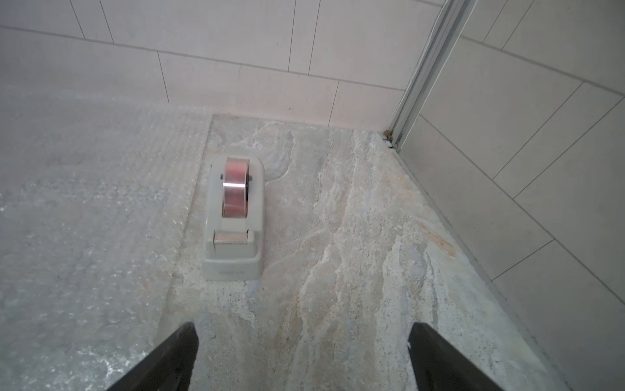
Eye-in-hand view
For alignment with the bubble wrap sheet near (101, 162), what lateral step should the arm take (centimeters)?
For the bubble wrap sheet near (101, 162): 24.8 centimeters to the left.
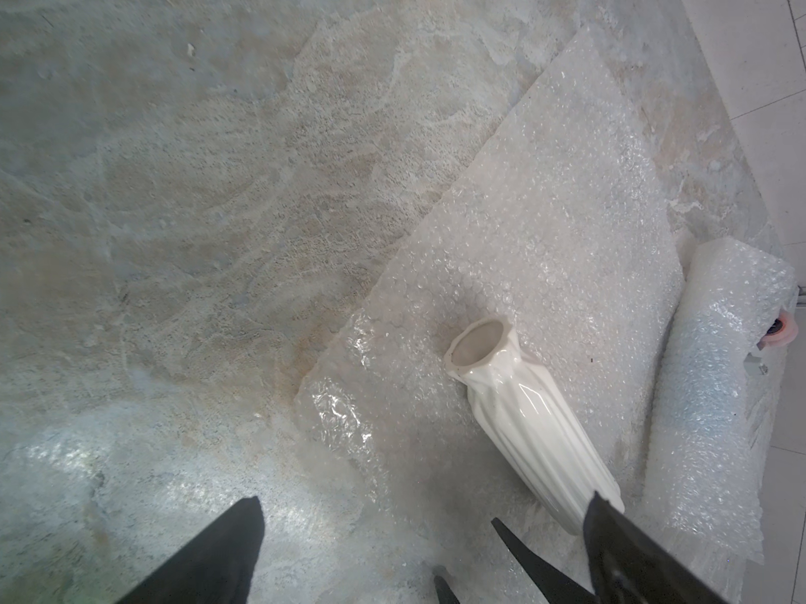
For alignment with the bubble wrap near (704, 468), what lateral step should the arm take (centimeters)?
For the bubble wrap near (704, 468): 28.2 centimeters to the right.
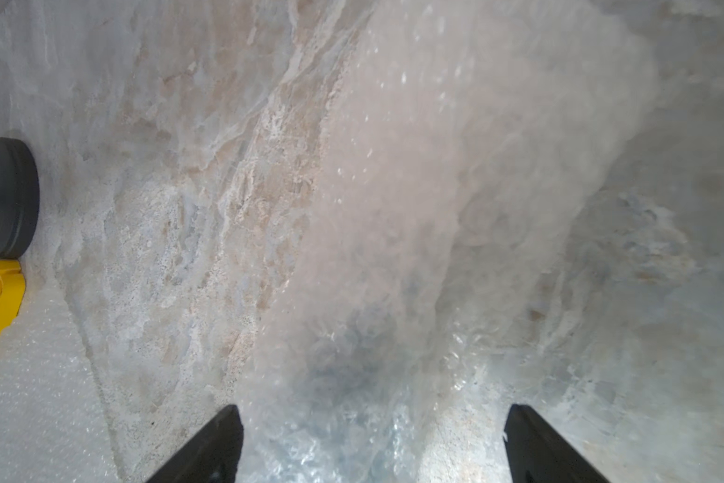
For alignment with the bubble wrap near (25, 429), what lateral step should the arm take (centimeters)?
For the bubble wrap near (25, 429): 35.5 centimeters to the left.
